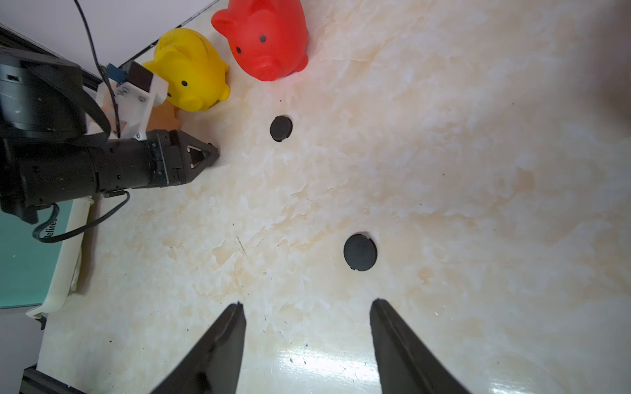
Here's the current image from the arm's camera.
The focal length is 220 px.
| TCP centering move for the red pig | Left by 2 in, then up by 5 in. |
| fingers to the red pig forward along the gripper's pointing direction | 10 in. |
